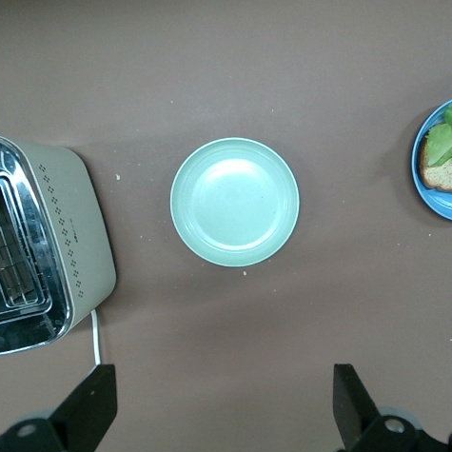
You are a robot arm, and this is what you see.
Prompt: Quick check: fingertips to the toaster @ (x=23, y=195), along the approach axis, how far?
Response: 10 in

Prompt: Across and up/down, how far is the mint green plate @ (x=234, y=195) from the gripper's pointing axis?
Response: 1 in left, then 3 in up

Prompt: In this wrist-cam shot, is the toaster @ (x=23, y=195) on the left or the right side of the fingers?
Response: left

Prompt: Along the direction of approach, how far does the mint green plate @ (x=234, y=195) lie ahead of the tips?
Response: 17 in

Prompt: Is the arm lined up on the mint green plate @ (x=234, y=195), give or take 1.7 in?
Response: no

